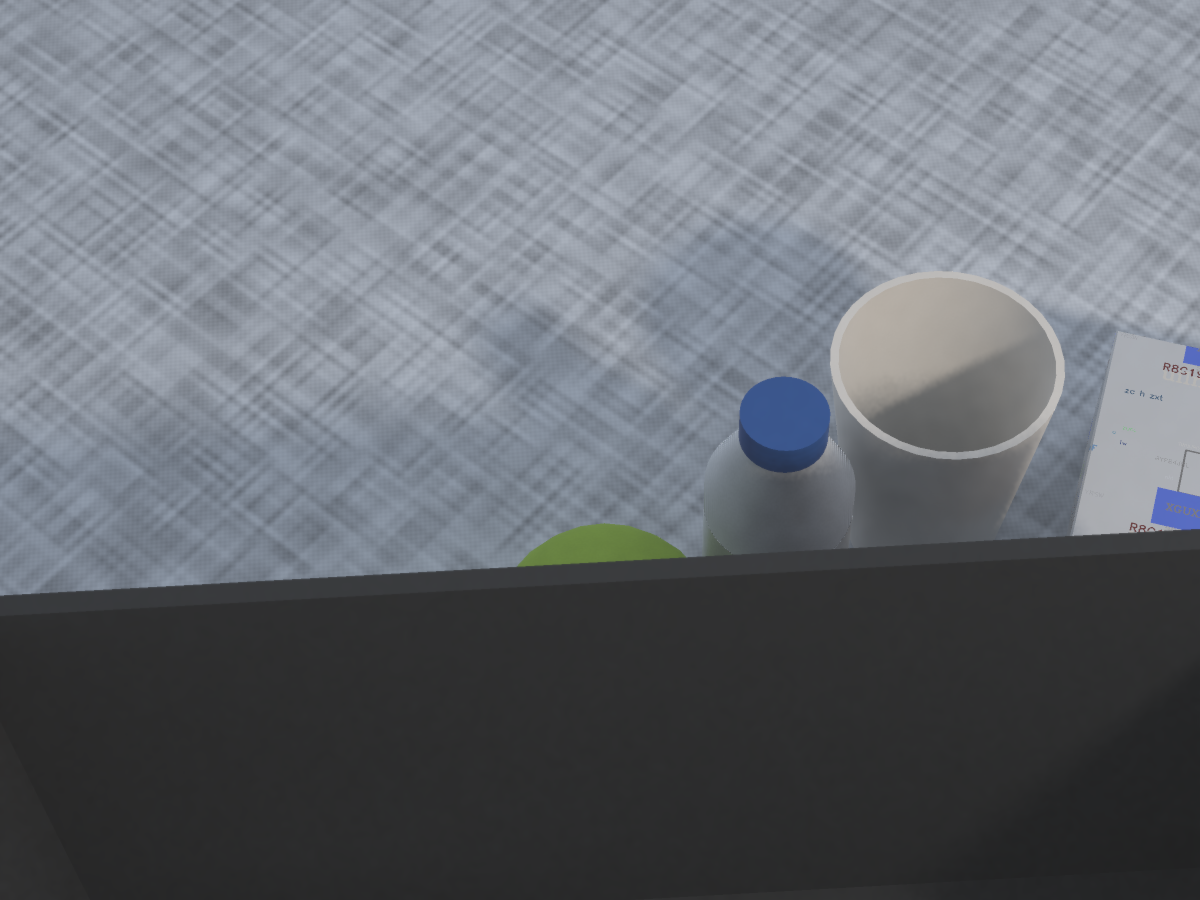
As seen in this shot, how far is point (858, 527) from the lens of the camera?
0.885 m

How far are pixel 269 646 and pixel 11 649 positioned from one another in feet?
0.235

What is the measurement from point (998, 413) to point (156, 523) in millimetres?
329

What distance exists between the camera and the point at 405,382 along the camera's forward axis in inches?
37.66

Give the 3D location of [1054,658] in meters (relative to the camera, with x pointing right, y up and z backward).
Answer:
(0.134, -0.062, -0.694)

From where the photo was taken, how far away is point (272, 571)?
2.977 ft

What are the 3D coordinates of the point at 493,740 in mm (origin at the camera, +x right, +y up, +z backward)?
(-33, -89, -719)

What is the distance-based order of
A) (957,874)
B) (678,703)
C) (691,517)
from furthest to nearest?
(691,517) > (957,874) > (678,703)

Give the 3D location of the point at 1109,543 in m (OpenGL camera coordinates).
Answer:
(0.141, -0.026, -0.648)

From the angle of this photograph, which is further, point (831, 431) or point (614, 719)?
point (831, 431)

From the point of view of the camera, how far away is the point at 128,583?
2.972ft

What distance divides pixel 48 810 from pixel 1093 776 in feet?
1.099

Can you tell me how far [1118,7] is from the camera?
1.066 metres

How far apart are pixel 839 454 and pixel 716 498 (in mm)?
45

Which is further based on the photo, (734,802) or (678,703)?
(734,802)

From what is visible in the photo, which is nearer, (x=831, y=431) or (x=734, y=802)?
(x=734, y=802)

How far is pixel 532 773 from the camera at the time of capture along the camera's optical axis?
0.739 meters

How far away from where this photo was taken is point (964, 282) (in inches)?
33.38

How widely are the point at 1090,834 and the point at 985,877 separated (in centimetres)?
4.5

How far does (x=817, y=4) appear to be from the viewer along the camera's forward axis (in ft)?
3.514

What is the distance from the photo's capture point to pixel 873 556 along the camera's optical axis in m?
0.648

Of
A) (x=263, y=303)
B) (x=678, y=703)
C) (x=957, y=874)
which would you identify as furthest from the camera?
(x=263, y=303)

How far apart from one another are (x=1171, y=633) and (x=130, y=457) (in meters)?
0.439
